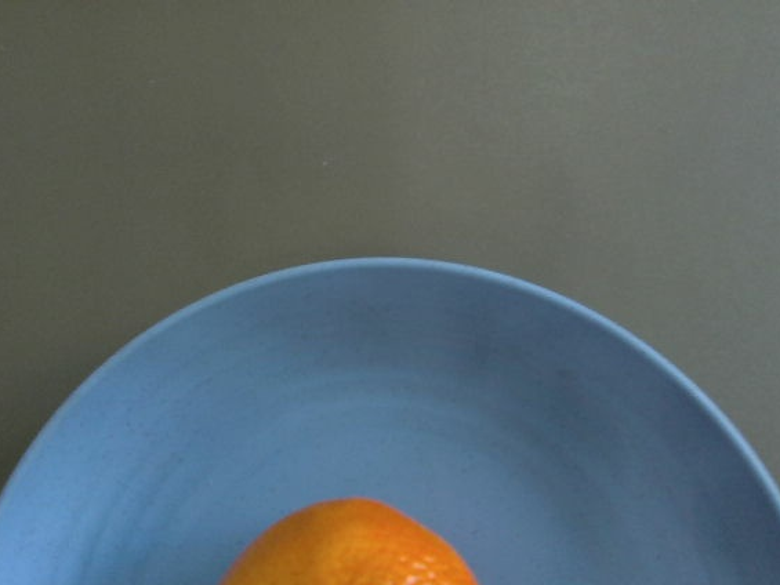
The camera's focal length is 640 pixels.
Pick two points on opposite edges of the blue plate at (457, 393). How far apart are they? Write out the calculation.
Actual size ~ 19.0 cm
Opposite edges: (24, 460), (757, 460)
Apparent size = 757 - 24 = 733 px
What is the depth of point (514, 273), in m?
0.204
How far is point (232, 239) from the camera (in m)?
0.213
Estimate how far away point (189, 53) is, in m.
0.224
